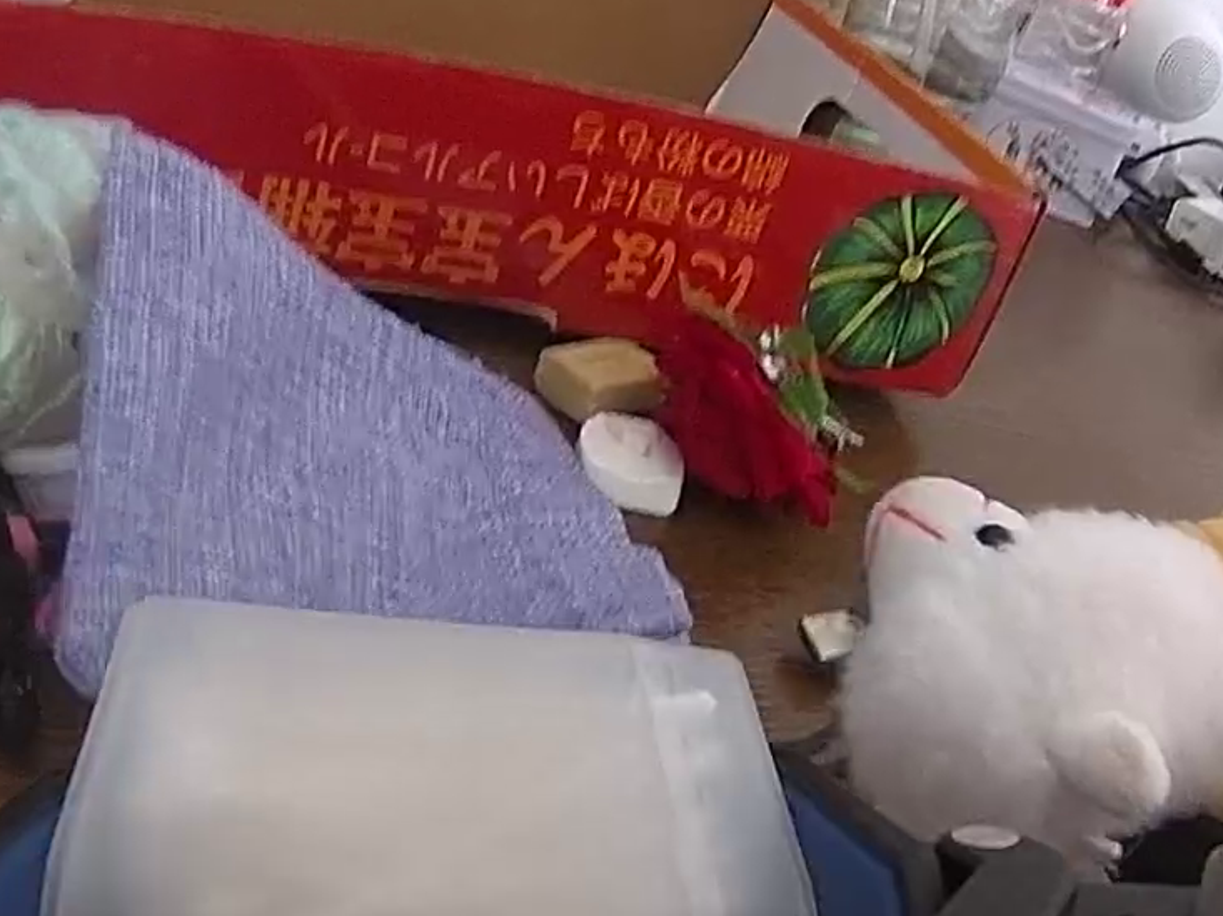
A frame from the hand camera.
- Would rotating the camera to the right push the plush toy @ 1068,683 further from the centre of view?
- no
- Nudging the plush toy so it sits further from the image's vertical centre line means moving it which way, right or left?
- right
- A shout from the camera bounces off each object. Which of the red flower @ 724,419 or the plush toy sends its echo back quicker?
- the plush toy
